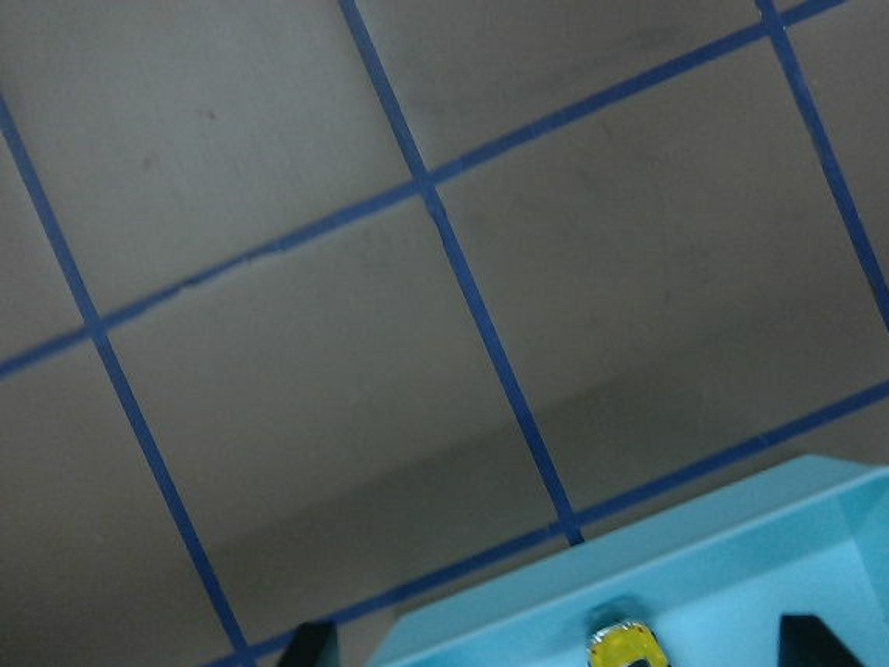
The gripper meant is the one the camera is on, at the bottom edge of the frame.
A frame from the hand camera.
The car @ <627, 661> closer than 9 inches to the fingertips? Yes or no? no
